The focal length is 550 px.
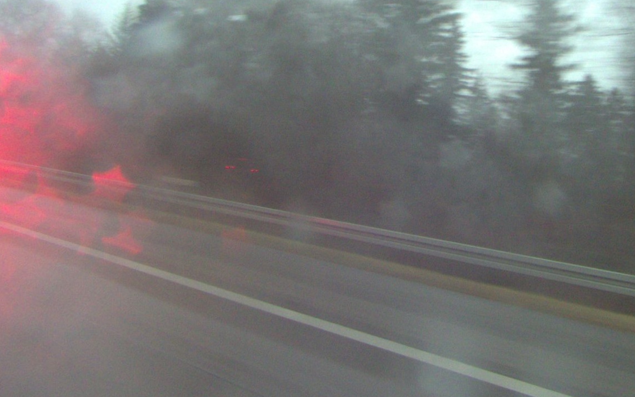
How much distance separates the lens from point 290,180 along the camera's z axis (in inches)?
851

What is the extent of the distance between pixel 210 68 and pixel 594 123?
1376 centimetres

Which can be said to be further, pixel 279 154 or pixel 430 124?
pixel 430 124

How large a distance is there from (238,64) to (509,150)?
20093 mm

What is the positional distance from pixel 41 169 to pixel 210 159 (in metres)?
11.7

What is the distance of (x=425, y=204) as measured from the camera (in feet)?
135

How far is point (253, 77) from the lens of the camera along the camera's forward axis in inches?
727

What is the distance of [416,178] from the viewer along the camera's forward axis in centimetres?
3476

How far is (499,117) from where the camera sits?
111ft

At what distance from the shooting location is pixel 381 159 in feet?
112

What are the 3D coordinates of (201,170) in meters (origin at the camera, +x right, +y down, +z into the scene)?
(-4.28, -1.02, 21.53)

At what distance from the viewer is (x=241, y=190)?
20.7 metres

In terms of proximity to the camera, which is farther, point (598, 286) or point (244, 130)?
point (244, 130)

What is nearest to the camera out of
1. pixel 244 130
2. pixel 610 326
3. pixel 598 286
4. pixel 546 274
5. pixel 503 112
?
pixel 610 326

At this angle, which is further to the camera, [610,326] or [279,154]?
[279,154]

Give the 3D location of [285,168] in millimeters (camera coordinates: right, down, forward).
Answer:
(-1157, -1098, 20850)

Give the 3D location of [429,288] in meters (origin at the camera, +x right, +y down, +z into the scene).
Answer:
(1.91, 1.48, 9.17)

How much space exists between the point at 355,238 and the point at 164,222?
217 inches

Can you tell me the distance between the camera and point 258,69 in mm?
18935

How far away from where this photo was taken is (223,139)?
23270mm

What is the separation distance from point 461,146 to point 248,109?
19087 mm

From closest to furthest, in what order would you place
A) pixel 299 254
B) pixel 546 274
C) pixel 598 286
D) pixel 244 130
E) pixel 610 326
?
pixel 610 326
pixel 598 286
pixel 546 274
pixel 299 254
pixel 244 130

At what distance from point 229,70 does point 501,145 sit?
22.6m
